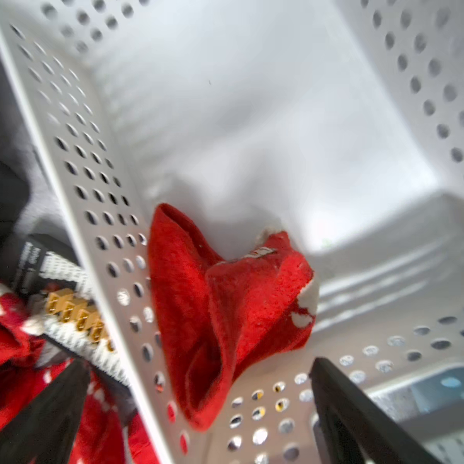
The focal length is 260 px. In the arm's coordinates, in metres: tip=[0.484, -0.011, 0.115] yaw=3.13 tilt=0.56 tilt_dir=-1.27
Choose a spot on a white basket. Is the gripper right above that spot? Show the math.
White basket: at (346, 120)
Spot straight below the gripper: (213, 354)
Offset right in the picture ≈ 0.082 m
Offset up in the picture ≈ 0.128 m
Picture right, in the arm's axes = (cos(yaw), sin(yaw)) = (cos(3.13), sin(3.13)) = (-1.000, 0.012)
Picture up, in the arm's axes = (-sin(yaw), cos(yaw)) = (-0.012, -1.000)
Move = offset right × picture right + offset up × picture up = 0.082 × (-1.000, 0.012) + 0.128 × (-0.012, -1.000) = (-0.084, -0.127) m
Target = tip + move = (0.484, -0.011) + (-0.084, -0.127) = (0.400, -0.138) m
Distance to move = √((-0.084)² + (-0.127)²) = 0.152 m
Lined up (within 0.02 m)? 0.152 ≥ 0.02, so no
